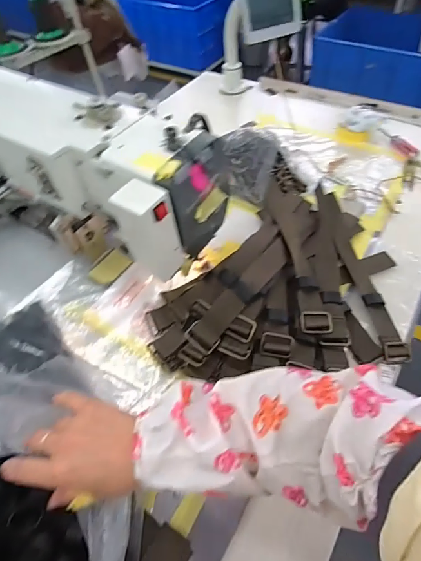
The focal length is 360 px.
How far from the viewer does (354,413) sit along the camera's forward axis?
269 millimetres

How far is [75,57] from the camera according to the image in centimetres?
109.9

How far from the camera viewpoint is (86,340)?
593mm

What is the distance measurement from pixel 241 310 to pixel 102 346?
22.1 cm

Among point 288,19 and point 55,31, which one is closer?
point 288,19

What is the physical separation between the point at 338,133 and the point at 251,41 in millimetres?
296

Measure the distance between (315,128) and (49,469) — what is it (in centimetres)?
89.4

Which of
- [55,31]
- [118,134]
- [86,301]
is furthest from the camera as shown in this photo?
[55,31]

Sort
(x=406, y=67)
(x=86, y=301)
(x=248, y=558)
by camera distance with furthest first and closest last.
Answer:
(x=406, y=67)
(x=86, y=301)
(x=248, y=558)

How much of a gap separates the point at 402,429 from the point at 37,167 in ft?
1.667

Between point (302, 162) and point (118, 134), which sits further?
point (302, 162)

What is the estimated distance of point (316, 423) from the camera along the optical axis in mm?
287

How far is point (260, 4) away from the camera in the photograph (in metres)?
0.741

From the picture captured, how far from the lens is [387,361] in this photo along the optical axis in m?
0.508

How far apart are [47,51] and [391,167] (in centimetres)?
100.8

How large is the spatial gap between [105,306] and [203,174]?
0.973 feet

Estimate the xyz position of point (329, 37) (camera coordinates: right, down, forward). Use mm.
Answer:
(794, -1619, 2241)

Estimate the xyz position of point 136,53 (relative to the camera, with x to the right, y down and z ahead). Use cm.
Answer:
(-25.7, -79.1, 120.6)

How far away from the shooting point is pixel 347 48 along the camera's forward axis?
2.183 meters

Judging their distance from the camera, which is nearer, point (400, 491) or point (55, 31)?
point (400, 491)

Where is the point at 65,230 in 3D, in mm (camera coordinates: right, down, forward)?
(-231, -81, 582)

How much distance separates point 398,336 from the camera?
526 mm

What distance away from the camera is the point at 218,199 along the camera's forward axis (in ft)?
1.565
